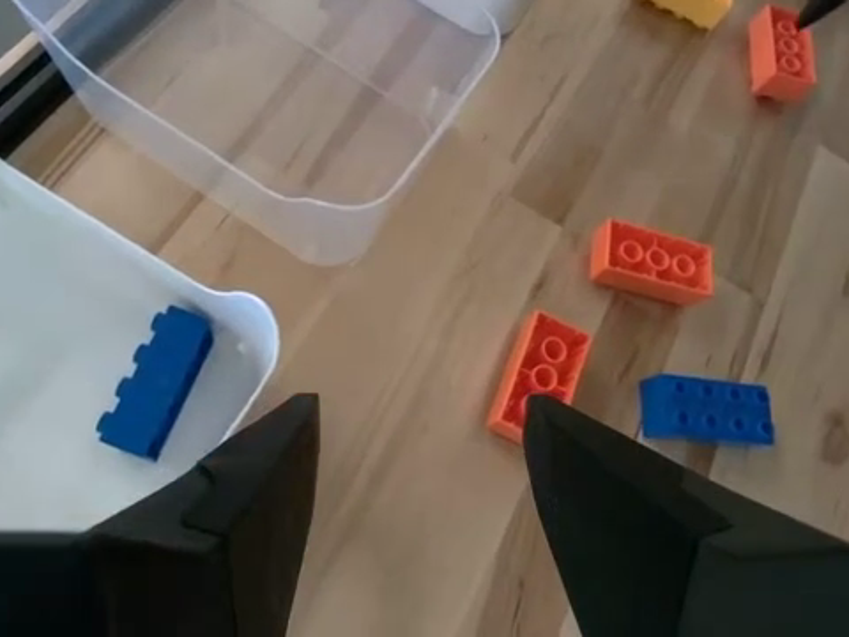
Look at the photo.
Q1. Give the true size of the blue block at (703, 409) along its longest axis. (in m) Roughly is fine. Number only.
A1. 0.07

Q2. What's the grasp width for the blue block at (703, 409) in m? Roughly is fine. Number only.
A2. 0.03

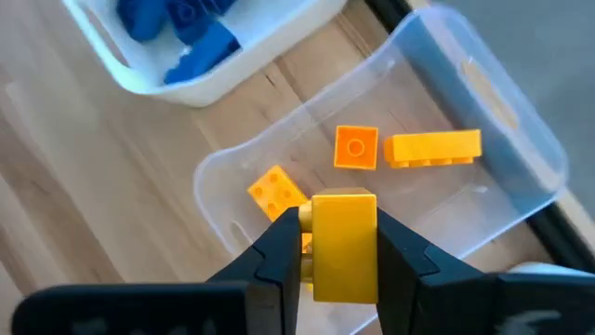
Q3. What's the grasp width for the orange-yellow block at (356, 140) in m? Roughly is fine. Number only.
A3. 0.03

